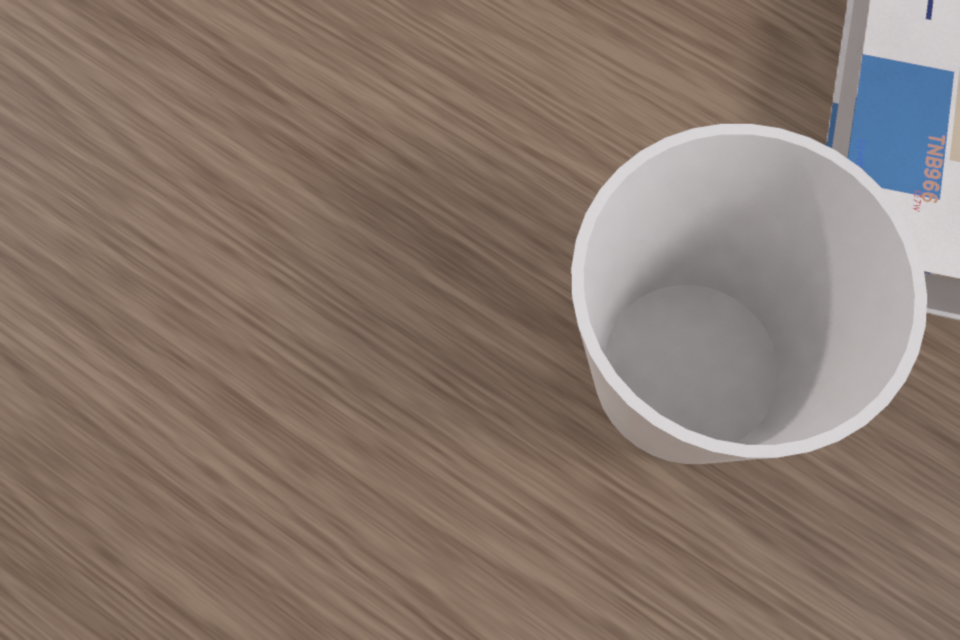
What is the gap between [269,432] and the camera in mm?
342

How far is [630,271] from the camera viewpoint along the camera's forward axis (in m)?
0.328

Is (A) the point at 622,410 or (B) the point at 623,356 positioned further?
(B) the point at 623,356

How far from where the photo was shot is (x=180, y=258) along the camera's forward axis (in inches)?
14.20

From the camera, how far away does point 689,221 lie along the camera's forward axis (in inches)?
12.45

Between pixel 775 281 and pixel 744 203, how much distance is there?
0.112ft

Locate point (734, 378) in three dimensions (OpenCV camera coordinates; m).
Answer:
(0.081, 0.019, 0.342)

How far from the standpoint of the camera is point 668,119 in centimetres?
37.5

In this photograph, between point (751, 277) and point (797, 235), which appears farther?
point (751, 277)

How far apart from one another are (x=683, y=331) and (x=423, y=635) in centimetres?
12.5

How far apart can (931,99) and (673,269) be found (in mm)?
97

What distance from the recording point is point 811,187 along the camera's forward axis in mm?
289

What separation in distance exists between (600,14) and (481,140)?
0.216ft

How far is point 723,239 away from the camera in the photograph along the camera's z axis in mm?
325

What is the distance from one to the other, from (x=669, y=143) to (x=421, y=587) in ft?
0.498

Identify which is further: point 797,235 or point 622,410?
point 797,235

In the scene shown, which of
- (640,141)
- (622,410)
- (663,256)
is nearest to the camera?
(622,410)

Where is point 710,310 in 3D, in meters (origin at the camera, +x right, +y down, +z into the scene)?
(0.075, -0.003, 0.349)

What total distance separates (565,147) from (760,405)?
4.32 inches

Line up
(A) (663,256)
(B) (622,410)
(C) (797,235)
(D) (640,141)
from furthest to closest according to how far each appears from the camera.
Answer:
(D) (640,141) > (A) (663,256) > (C) (797,235) > (B) (622,410)

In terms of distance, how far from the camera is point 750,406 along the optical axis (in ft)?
1.114

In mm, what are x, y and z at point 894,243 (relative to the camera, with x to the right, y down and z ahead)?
(105, -19, 273)

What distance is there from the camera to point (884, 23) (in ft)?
1.142
